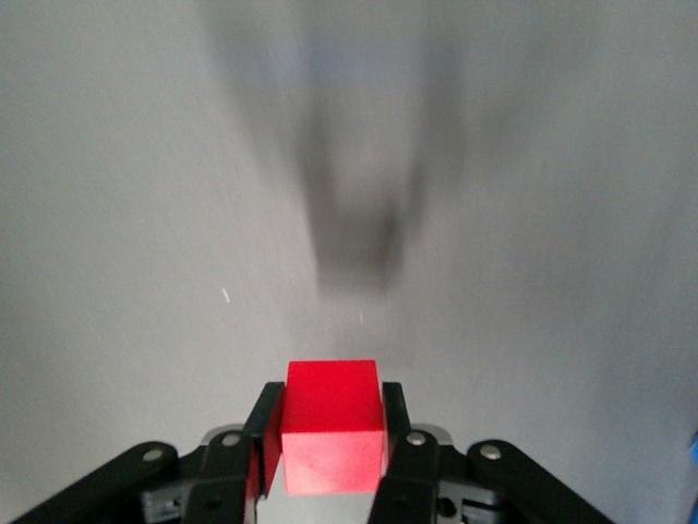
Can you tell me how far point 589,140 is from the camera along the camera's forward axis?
0.168 m

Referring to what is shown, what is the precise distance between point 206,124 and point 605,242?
0.180m

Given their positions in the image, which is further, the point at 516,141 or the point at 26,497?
the point at 26,497

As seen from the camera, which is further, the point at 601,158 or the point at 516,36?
the point at 601,158

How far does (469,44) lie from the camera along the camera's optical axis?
151 mm

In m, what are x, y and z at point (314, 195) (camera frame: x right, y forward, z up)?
(-0.016, 0.178, 0.029)

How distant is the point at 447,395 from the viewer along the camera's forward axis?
23.9cm

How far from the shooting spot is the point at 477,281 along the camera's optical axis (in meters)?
0.201

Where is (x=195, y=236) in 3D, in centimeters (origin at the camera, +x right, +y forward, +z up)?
(-6.9, 18.7, 1.2)

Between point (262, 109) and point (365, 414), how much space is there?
117 millimetres

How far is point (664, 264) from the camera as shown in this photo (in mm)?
197

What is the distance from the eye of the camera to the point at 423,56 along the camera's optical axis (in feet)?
0.501

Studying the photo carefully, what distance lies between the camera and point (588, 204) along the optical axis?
182 millimetres

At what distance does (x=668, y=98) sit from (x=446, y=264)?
106mm

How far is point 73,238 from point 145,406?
10.8 cm

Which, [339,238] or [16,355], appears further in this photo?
[16,355]

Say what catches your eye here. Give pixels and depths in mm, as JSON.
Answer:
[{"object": "red cube", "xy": [333, 429], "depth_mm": 134}]

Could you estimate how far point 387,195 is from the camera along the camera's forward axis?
0.178 m
